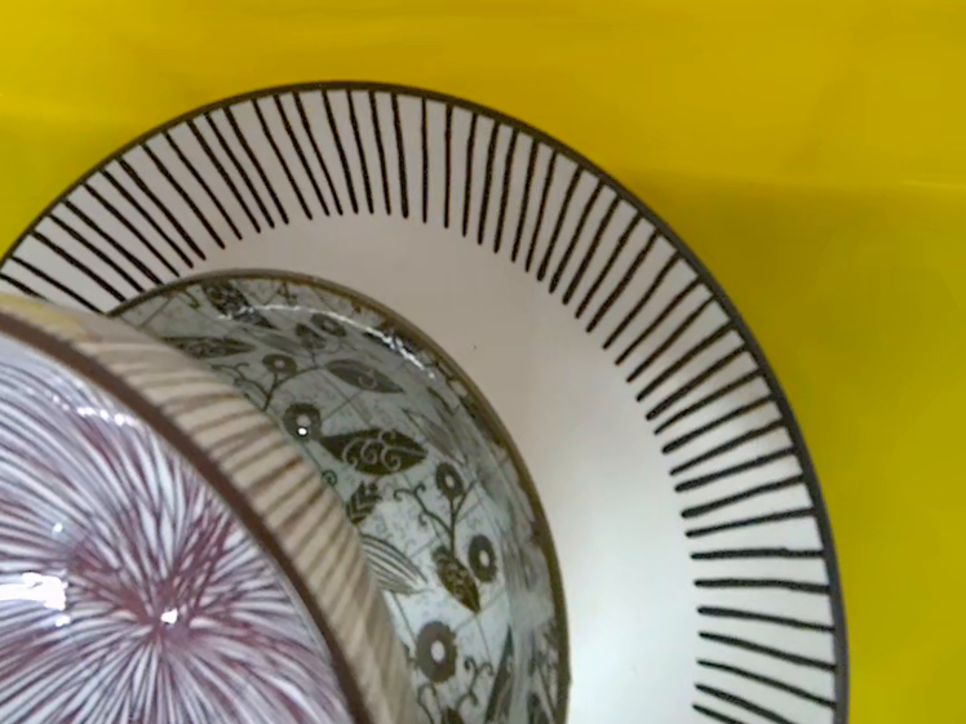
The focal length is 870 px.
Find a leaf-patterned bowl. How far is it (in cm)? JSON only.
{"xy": [411, 492], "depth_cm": 18.6}
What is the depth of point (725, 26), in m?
0.143
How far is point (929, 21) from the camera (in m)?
0.131
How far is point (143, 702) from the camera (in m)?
0.141
